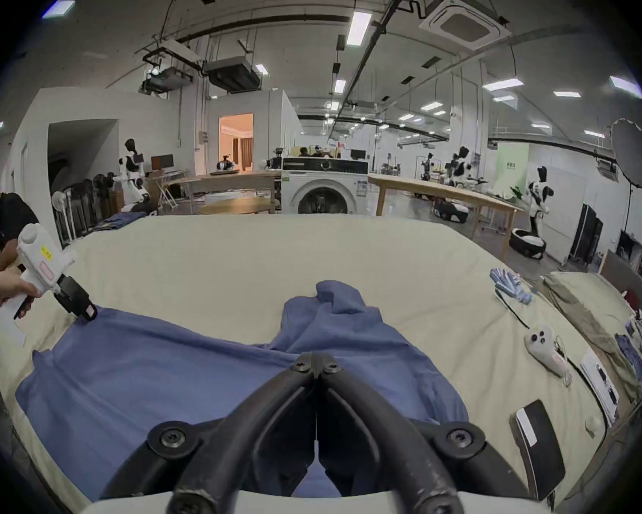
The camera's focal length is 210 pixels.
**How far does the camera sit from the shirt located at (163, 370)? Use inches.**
7.6

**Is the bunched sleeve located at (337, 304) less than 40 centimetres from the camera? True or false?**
True

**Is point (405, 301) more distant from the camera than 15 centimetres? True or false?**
True

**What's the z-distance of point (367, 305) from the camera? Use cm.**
36.2

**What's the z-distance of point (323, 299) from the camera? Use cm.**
34.6

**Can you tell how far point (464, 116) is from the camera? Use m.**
4.201

